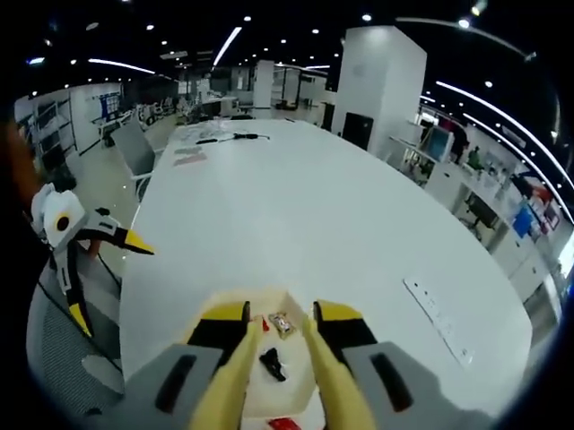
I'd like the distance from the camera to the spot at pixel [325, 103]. Roughly 313 cm
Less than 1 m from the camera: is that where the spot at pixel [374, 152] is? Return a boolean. False
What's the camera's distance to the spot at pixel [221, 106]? Roughly 436 cm
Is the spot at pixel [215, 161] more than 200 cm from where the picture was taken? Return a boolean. False
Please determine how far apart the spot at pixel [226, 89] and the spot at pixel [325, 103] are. Roughly 396 cm
